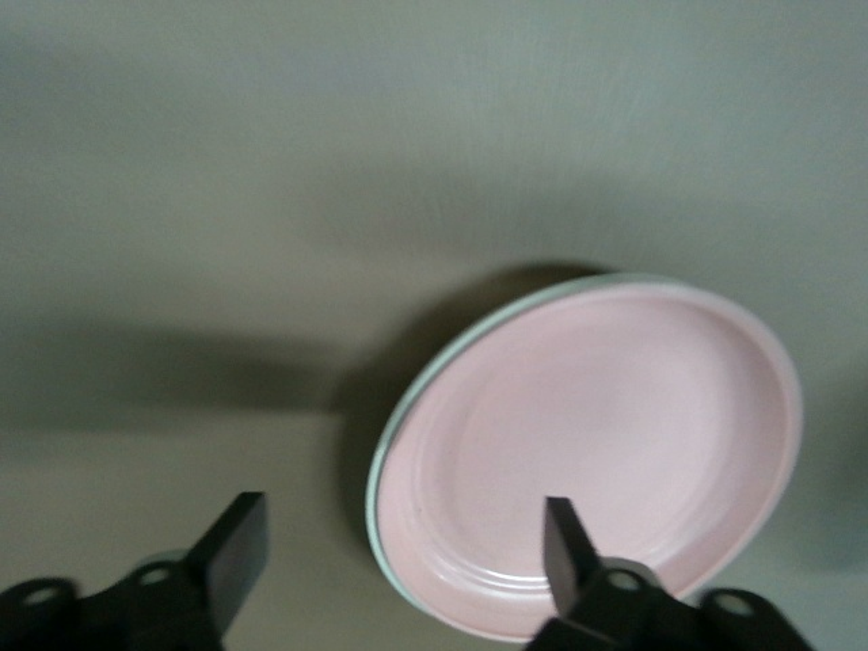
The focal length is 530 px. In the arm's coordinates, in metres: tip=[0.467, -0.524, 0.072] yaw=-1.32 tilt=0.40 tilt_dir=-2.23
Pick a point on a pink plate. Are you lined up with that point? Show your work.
Pink plate: pixel (597, 448)
Going straight down, the gripper lands at: (381, 448)
Offset right in the image ~ 0.105 m
Offset up in the image ~ -0.031 m
Image right, in the arm's axes = (cos(yaw), sin(yaw)) = (cos(-1.32), sin(-1.32)) = (0.248, -0.969)
Image up, in the arm's axes = (-sin(yaw), cos(yaw)) = (0.969, 0.248)
Move = offset right * image right + offset up * image up = 0.105 * (0.248, -0.969) + (-0.031) * (0.969, 0.248) = (-0.004, -0.109) m
New position = tip + move = (0.467, -0.524) + (-0.004, -0.109) = (0.463, -0.633) m
Length of the move = sqrt((-0.004)**2 + (-0.109)**2) = 0.109 m
Lined up (within 0.02 m)? 0.109 >= 0.02, so no
